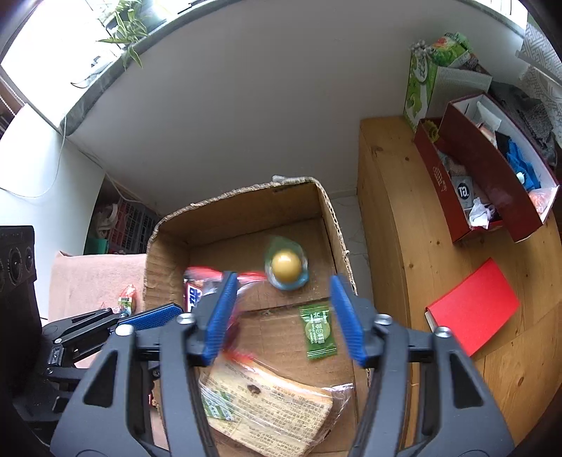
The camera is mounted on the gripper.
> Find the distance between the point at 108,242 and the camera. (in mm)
683 millimeters
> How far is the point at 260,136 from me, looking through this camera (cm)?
62.4 centimeters
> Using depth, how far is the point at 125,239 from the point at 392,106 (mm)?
1137 millimeters
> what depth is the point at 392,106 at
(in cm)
50.8 centimeters
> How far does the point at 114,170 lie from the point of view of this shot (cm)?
66.1 centimeters
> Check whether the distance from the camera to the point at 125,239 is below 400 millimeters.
Nope
